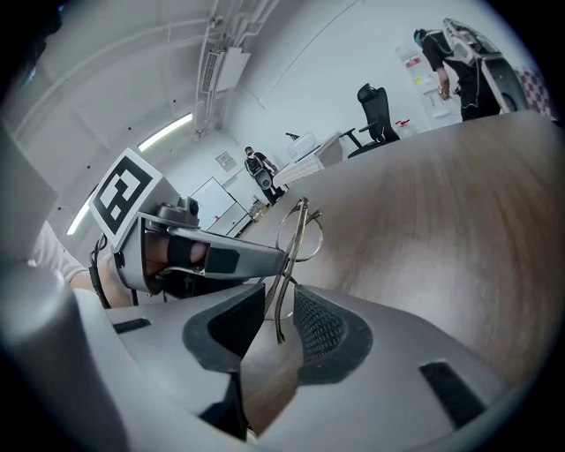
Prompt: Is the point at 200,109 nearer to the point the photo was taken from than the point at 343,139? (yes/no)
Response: no

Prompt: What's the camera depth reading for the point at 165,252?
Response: 9 centimetres

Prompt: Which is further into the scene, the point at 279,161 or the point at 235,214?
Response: the point at 235,214

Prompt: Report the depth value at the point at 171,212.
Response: 10 centimetres

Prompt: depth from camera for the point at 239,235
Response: 387 centimetres

